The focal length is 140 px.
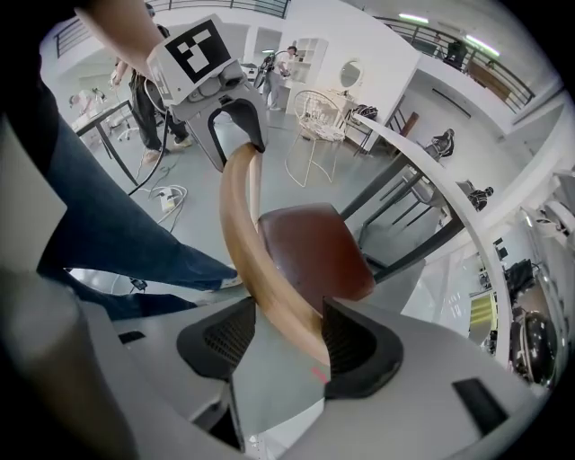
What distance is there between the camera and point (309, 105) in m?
2.22

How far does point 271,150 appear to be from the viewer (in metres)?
1.46

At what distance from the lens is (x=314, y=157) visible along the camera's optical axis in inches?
61.72

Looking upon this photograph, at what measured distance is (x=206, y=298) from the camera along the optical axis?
631mm

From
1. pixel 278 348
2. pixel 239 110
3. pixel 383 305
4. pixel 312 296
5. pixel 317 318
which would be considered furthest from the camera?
pixel 383 305

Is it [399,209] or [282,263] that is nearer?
[282,263]

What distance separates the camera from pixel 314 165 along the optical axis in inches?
57.55

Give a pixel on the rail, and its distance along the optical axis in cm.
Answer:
(252,252), 10.9 cm

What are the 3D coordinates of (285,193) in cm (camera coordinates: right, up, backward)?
(-3.3, 31.0, -112.5)

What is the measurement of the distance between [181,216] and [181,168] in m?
0.59

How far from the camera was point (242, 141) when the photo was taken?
1.48 meters

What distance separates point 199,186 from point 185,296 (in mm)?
832

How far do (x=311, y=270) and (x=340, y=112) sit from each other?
2589mm

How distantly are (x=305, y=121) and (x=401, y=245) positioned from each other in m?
1.48

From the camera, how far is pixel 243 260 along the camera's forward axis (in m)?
0.11

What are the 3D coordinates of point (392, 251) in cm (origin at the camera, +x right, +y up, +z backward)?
(94.7, -19.5, -105.8)

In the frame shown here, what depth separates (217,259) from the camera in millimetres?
749

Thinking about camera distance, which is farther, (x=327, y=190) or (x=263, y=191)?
(x=327, y=190)

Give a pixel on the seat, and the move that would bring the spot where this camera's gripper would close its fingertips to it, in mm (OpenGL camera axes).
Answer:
(311, 252), offset (70, -10, -268)
